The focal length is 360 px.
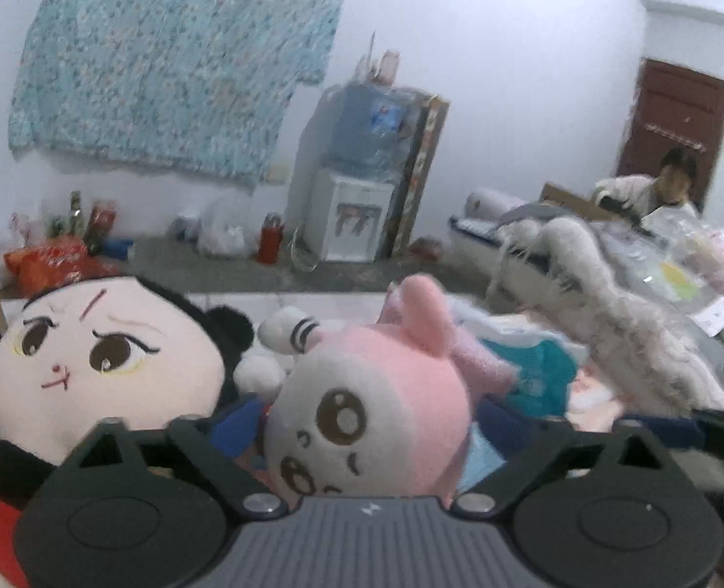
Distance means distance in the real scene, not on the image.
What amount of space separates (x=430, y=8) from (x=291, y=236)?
1.305 meters

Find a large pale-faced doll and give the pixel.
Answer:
[104,364]

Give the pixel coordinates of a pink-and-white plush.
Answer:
(380, 409)

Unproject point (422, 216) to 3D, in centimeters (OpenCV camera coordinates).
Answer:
(30.6, -39.4, 181.9)

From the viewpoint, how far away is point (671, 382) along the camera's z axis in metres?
0.245

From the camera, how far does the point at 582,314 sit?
355 millimetres

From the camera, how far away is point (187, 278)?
3.944 ft

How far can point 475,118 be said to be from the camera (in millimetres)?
1656

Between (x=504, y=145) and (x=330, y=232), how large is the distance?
3.630 feet

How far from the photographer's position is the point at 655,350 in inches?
10.43

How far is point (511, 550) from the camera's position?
45mm

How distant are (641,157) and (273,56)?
2540 millimetres

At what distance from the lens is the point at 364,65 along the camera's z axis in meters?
1.284

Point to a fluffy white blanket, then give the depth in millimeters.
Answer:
(609, 321), 318 millimeters

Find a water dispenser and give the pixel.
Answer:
[352, 214]

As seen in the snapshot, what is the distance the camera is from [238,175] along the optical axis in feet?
4.732

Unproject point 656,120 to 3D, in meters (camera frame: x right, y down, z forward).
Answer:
(2.149, -1.324, 1.805)

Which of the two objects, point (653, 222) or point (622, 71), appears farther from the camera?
point (622, 71)

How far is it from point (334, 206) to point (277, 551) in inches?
58.03

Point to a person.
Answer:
(667, 185)

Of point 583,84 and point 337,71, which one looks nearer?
point 337,71

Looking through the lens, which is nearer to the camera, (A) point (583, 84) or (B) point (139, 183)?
(B) point (139, 183)
